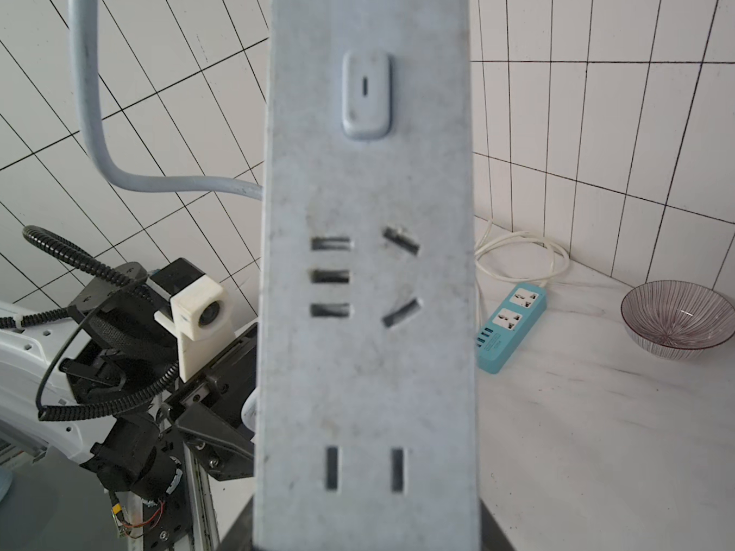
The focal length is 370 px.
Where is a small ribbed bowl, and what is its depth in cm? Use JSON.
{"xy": [680, 319], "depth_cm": 50.1}
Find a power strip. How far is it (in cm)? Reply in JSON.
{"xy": [521, 308], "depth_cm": 59.3}
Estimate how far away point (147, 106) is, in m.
0.60
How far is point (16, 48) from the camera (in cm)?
50.2
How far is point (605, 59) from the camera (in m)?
0.46
